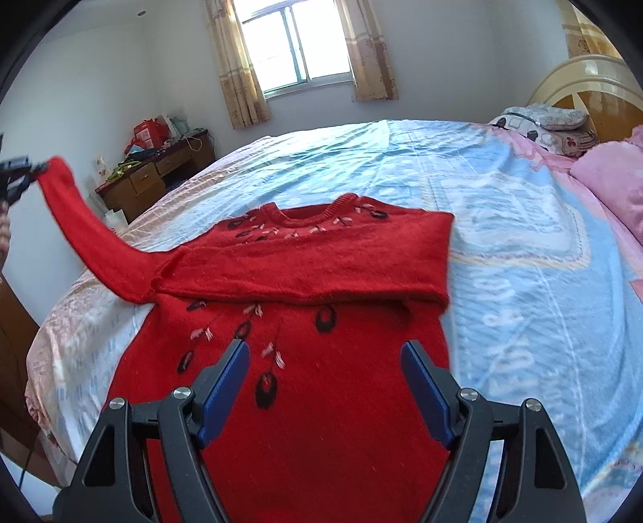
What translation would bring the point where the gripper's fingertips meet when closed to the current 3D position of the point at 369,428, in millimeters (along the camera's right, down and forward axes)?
(30, 67, 15)

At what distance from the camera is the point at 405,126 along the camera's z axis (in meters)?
0.920

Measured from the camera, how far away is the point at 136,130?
5.044 ft

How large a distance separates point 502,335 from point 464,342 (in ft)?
0.130

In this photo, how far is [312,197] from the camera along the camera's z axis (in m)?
0.442

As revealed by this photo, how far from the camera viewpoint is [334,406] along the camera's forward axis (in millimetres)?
162

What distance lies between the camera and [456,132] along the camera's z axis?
72.5 centimetres

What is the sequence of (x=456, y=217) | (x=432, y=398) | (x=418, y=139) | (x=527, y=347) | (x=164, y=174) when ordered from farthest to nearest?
1. (x=164, y=174)
2. (x=418, y=139)
3. (x=456, y=217)
4. (x=527, y=347)
5. (x=432, y=398)

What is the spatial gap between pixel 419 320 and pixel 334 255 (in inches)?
4.73

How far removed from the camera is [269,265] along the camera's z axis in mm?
282

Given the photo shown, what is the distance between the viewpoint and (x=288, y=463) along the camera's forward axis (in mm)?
135

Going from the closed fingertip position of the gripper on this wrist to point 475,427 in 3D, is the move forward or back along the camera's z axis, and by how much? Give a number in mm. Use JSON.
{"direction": "back", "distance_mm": 77}

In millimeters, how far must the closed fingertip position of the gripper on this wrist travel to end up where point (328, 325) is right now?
85

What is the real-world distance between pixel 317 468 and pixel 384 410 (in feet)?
0.203

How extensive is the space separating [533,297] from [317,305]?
228 millimetres

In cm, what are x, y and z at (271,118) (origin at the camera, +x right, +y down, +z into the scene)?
(-46.4, -142.5, 187.2)

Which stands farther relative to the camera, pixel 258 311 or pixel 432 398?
pixel 258 311

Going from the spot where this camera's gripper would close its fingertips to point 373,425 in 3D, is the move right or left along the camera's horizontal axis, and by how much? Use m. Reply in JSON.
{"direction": "right", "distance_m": 0.033}

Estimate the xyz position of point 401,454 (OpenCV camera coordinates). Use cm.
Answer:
(5.1, 11.6, 12.5)

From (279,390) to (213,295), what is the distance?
139 millimetres

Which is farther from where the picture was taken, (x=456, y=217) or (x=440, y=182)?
(x=440, y=182)

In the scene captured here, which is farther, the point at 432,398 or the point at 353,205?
the point at 353,205

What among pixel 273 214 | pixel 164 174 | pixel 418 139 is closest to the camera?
pixel 273 214

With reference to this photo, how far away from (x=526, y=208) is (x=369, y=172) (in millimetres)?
322

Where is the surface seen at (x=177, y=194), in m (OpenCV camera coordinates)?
(-0.506, -0.285, 0.721)

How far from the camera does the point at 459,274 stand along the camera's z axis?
0.239 meters

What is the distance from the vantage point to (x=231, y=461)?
138 millimetres
